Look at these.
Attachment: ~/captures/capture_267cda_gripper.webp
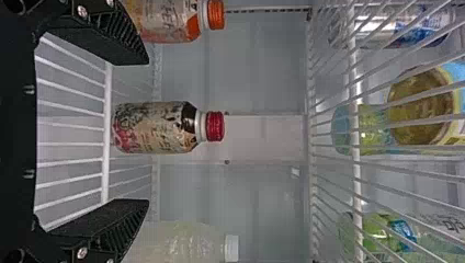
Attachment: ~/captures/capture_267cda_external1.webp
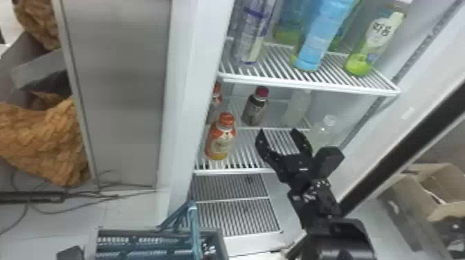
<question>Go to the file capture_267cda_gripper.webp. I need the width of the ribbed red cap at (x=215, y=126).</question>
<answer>0.8 inches.</answer>
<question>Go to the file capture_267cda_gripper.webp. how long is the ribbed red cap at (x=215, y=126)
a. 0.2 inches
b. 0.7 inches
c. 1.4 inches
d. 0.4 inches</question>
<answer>c.</answer>
